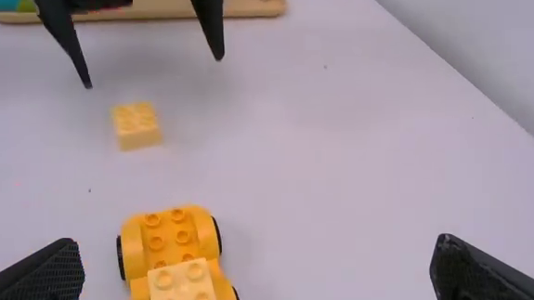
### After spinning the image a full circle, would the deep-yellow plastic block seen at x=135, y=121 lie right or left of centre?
left

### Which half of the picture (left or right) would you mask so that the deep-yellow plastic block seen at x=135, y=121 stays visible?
right

